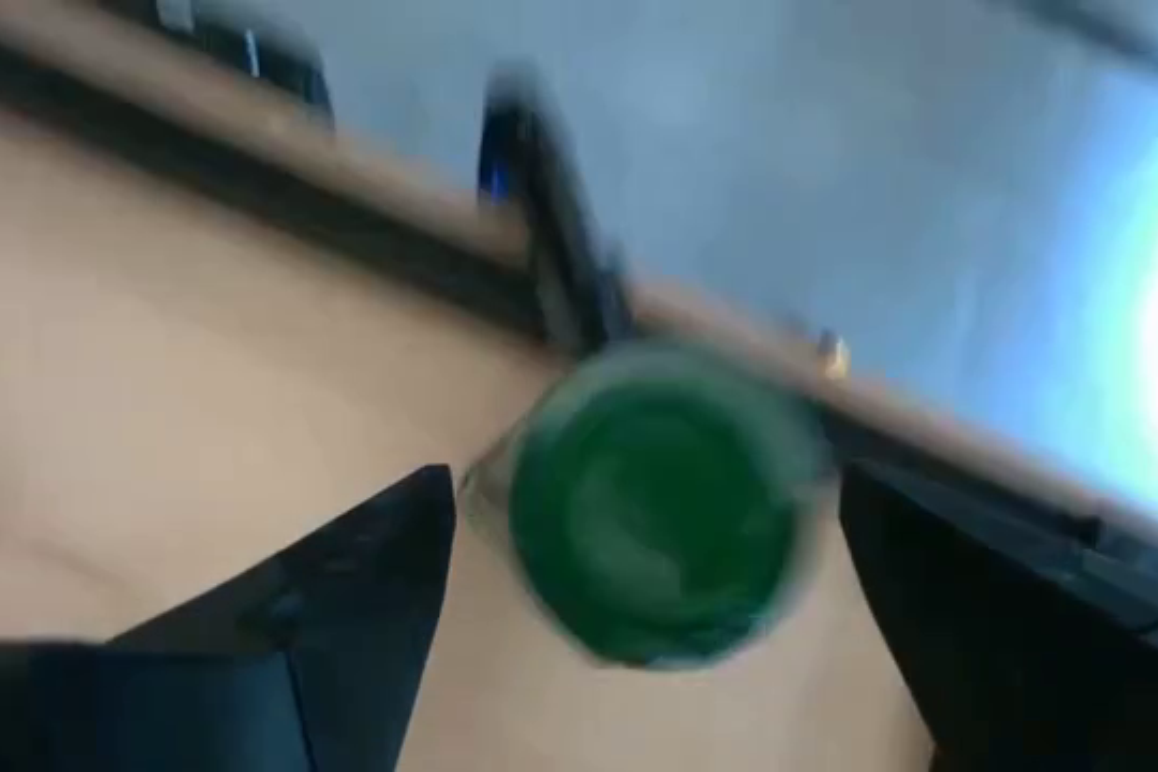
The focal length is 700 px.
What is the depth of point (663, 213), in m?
0.234
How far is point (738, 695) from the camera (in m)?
0.202
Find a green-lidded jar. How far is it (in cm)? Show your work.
Pixel: (655, 509)
Edges: (511, 465), (803, 545)
Apparent size = sqrt((803 - 511)^2 + (545 - 465)^2) = 303 px
True size: about 4.2 cm
Depth = focal length * true size / apparent size = 700 * 4.2 / 303 = 9.7 cm
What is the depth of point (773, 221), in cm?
24.6
